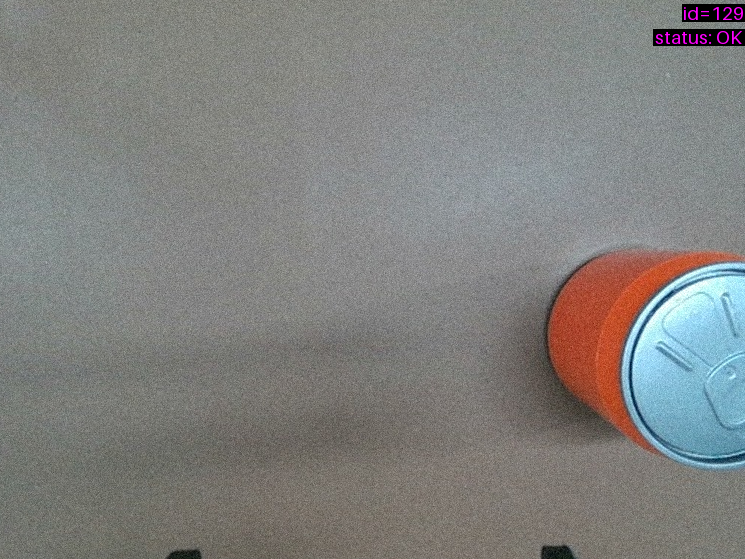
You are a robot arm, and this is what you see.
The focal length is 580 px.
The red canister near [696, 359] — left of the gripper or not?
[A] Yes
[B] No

[B] No

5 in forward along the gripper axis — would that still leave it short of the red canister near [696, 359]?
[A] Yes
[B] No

[A] Yes

